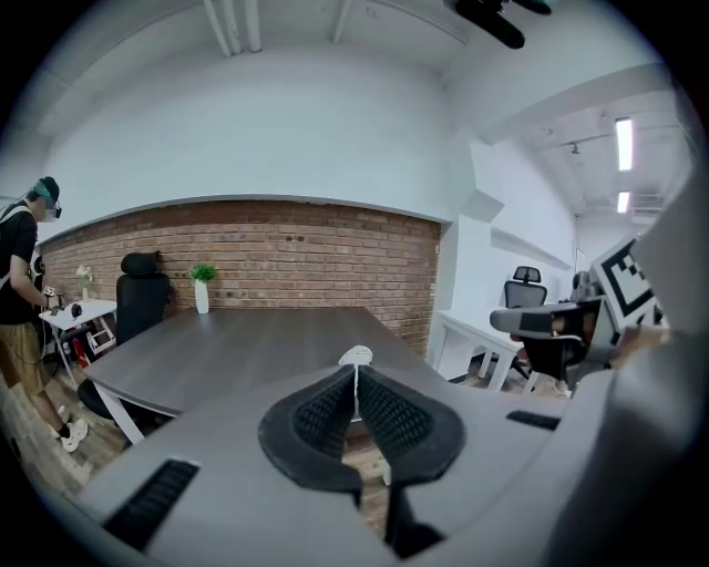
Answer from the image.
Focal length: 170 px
point [393, 147] depth (from camera) = 927mm.
more distant of point [409, 238] / point [347, 168] = Point [409, 238].
farther from camera (point [316, 244] vs point [459, 369]) = Point [459, 369].
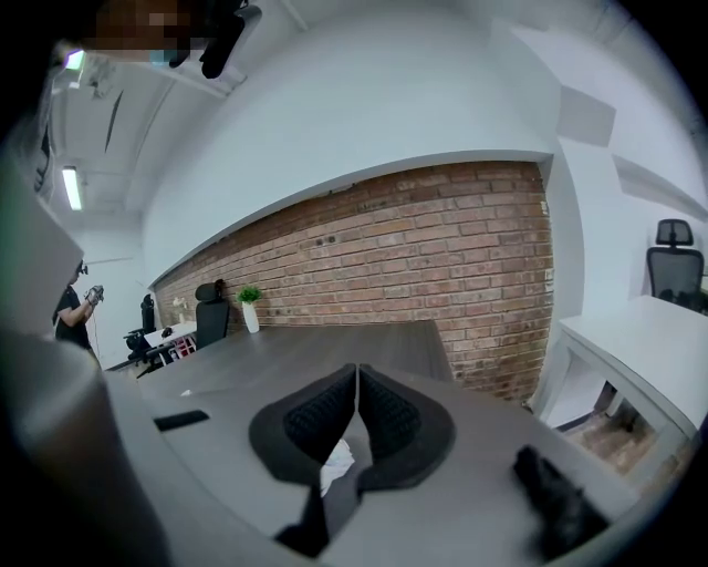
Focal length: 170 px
point [490, 208] depth (from camera) = 573mm.
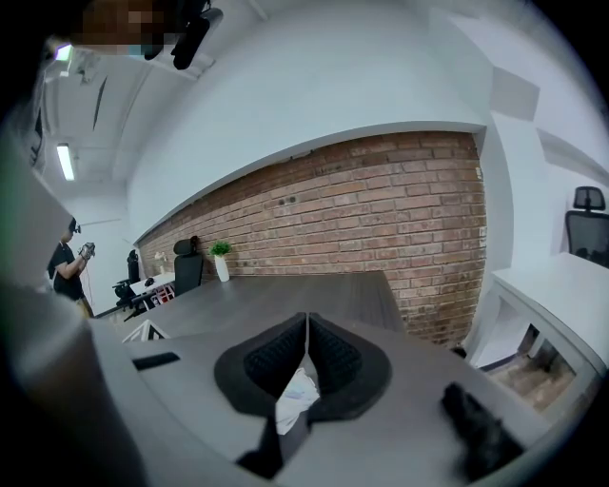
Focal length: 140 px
point [310, 199] depth (from camera) = 757mm.
